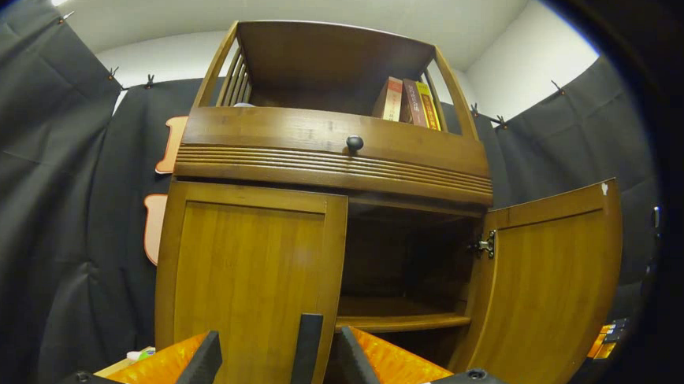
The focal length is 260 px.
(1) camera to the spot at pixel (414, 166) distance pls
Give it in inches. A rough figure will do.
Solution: That's 16 in.
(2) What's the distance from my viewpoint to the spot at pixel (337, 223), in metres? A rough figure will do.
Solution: 0.35 m, roughly.
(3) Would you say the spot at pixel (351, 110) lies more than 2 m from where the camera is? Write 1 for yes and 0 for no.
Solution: 0
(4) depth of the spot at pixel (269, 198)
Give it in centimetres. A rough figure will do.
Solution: The camera is 34 cm from the spot at pixel (269, 198).
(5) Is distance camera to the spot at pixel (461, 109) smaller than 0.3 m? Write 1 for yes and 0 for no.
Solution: 0
